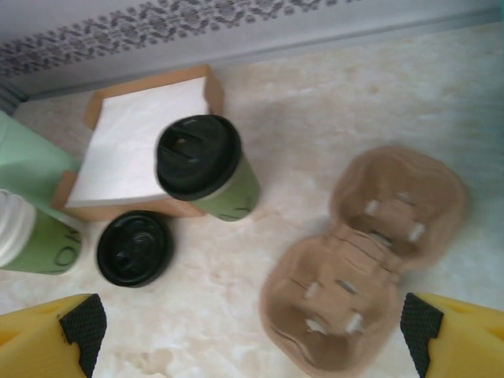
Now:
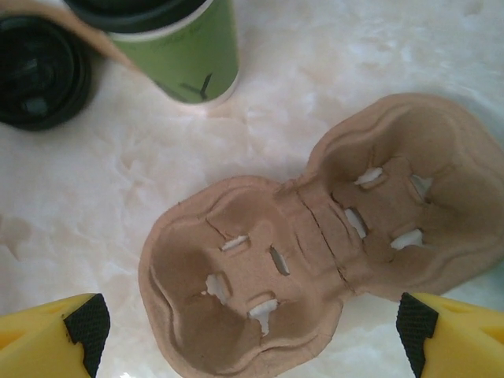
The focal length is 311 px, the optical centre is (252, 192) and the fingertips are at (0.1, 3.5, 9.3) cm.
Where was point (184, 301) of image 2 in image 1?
[301, 335]
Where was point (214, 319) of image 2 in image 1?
[325, 345]
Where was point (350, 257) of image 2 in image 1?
[385, 256]
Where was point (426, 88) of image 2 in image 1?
[374, 143]
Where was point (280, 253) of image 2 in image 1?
[344, 280]
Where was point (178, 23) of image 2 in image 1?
[231, 178]
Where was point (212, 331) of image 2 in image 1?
[328, 351]
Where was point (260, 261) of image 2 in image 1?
[334, 293]
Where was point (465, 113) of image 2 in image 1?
[400, 148]
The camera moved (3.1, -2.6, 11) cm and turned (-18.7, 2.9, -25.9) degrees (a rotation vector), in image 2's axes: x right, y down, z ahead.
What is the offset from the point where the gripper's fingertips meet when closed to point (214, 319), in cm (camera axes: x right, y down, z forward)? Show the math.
Same point in image 1: (325, 345)
Lens distortion: small
Corrected for the turn = (325, 345) rotated by (18.7, -2.9, 25.9) degrees = (258, 246)
Shift in y = 246 - 319 = -73 px
Pixels from centre = 246 - 192 = 54 px
Depth = (focal length * move down - pixels from centre * move ahead) / shift = (311 * (-2.6) - 54 * 11) / (-73) = (-808.6 - 594) / (-73) = -1402.6 / (-73) = 19.2 cm
Right of the camera = (x - centre x) * depth / focal length = (214 - 252) * 19.2 / 311 = -2.3 cm
Down from the camera = (y - centre y) * depth / focal length = (319 - 192) * 19.2 / 311 = 7.8 cm
From the fingertips = (right, down, depth) - fingertips = (-2.3, 7.8, 19.2) - (0.1, 3.5, 9.3) = (-2.4, 4.3, 9.9) cm
Is that point where the fingertips would close? no
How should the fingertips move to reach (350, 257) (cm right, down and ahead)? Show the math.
Same point in image 1: (385, 256)
Lens distortion: small
Corrected for the turn = (385, 256) rotated by (18.7, -2.9, 25.9) degrees = (345, 202)
Shift in y = 202 - 257 = -55 px
Pixels from centre = 202 - 192 = 10 px
Depth = (focal length * move down - pixels from centre * move ahead) / shift = (311 * (-2.6) - 10 * 11) / (-55) = (-808.6 - 110) / (-55) = -918.6 / (-55) = 16.7 cm
Right of the camera = (x - centre x) * depth / focal length = (350 - 252) * 16.7 / 311 = 5.3 cm
Down from the camera = (y - centre y) * depth / focal length = (257 - 192) * 16.7 / 311 = 3.5 cm
From the fingertips = (right, down, depth) - fingertips = (5.3, 3.5, 16.7) - (0.1, 3.5, 9.3) = (5.2, 0.0, 7.4) cm
Is that point where the fingertips would close? no
